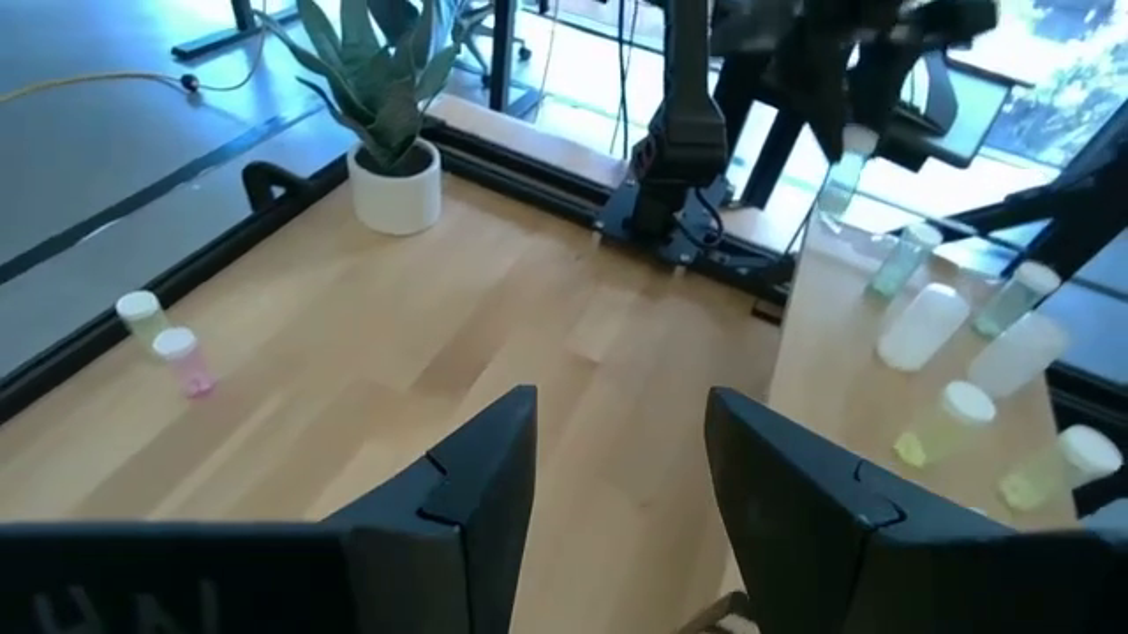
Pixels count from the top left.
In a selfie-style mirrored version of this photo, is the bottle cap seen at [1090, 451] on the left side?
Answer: yes
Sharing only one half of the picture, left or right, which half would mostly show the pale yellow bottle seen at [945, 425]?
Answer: right
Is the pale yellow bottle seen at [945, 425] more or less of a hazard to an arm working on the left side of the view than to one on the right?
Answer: less
